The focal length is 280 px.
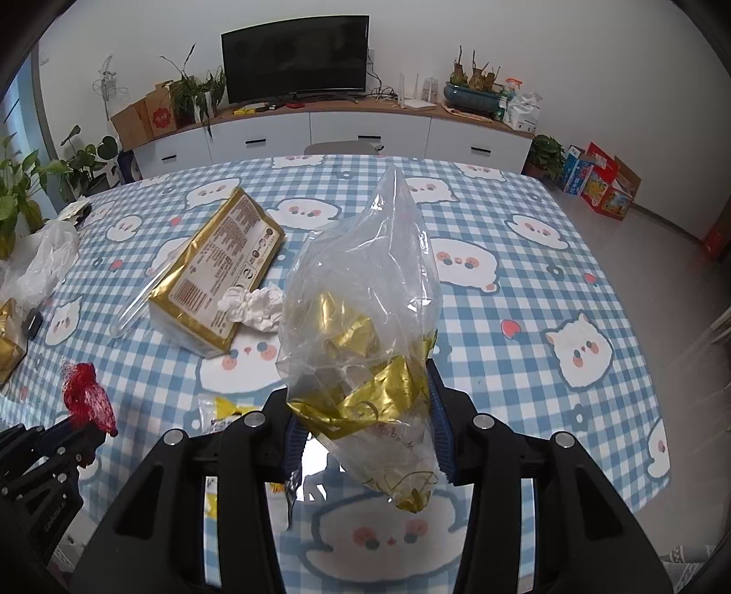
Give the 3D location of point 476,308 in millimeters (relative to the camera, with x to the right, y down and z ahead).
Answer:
(105, 10, 271)

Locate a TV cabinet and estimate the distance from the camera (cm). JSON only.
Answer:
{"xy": [319, 133], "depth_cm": 117.2}

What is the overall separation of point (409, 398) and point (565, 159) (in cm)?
204.8

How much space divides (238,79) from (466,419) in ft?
5.331

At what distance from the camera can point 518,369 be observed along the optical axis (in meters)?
0.230

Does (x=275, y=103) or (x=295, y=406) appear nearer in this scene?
(x=295, y=406)

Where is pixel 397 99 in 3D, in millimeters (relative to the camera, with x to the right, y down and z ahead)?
(127, -1023, 1194)

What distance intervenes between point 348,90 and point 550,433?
1502 millimetres

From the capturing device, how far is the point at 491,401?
8.33 inches

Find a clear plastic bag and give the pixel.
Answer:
(365, 293)

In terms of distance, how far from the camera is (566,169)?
1.410m

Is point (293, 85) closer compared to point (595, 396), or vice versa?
point (595, 396)

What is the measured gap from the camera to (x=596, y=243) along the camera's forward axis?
120.4 centimetres

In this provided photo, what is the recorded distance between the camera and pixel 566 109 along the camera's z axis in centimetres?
114.8

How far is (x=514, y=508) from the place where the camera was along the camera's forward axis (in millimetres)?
42

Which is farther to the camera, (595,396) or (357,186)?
(357,186)

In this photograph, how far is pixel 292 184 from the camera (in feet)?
1.311

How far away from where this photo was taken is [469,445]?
0.224 ft

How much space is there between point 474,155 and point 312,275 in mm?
1485
